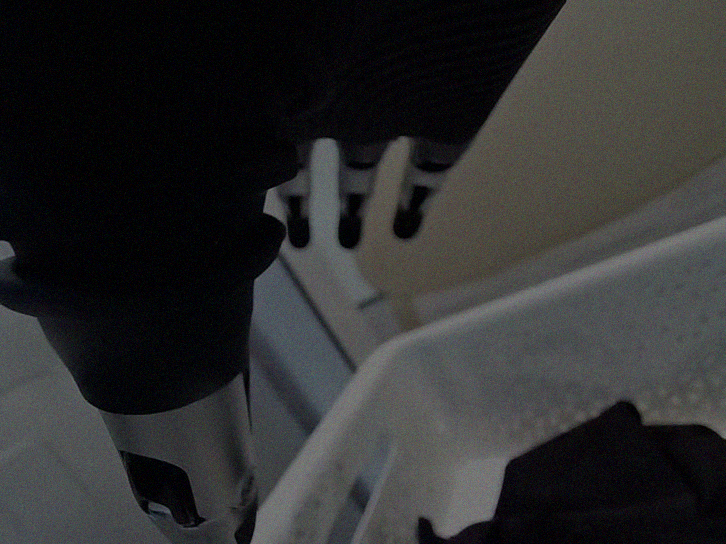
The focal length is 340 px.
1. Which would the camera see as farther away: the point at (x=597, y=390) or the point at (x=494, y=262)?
The point at (x=494, y=262).
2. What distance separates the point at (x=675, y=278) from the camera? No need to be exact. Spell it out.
Eight inches.
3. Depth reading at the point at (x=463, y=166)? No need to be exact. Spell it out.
Fourteen inches.
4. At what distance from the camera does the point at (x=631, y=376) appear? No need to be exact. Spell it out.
Nine inches.
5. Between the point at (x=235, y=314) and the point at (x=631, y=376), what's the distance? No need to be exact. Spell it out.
Eleven inches.
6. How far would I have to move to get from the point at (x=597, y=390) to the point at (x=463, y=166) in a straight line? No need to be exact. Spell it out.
Nine inches.
